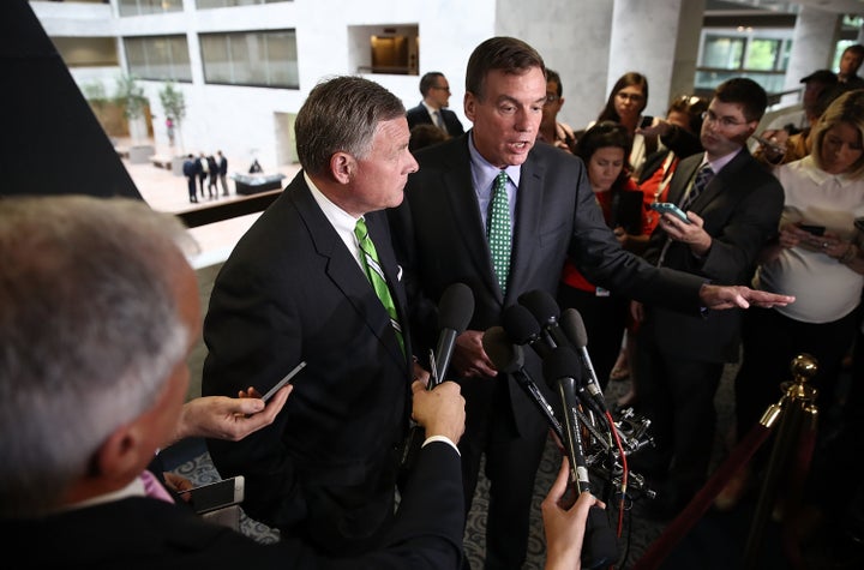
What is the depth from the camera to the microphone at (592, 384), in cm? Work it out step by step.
Opposite edges: (566, 309), (606, 409)
Real size parallel to the image plane ≈ 23.6 cm
Apparent size = √((606 − 566)² + (409 − 309)²) = 108 px
Focal length ≈ 570 px
Depth = focal length × real size ÷ apparent size = 570 × 23.6 ÷ 108 = 124.6 cm
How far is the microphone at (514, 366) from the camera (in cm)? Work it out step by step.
Opposite edges: (484, 335), (563, 429)
Real size parallel to the image plane ≈ 28.0 cm
Apparent size = √((563 − 484)² + (429 − 335)²) = 123 px
Depth = focal length × real size ÷ apparent size = 570 × 28.0 ÷ 123 = 129.8 cm
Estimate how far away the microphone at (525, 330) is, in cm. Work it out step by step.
Opposite edges: (515, 304), (541, 358)
Real size parallel to the image plane ≈ 13.3 cm
Apparent size = √((541 − 515)² + (358 − 304)²) = 60 px
Depth = focal length × real size ÷ apparent size = 570 × 13.3 ÷ 60 = 126.3 cm
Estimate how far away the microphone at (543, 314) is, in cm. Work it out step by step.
Opposite edges: (529, 291), (567, 344)
Real size parallel to the image plane ≈ 15.0 cm
Apparent size = √((567 − 529)² + (344 − 291)²) = 65 px
Depth = focal length × real size ÷ apparent size = 570 × 15.0 ÷ 65 = 131.5 cm
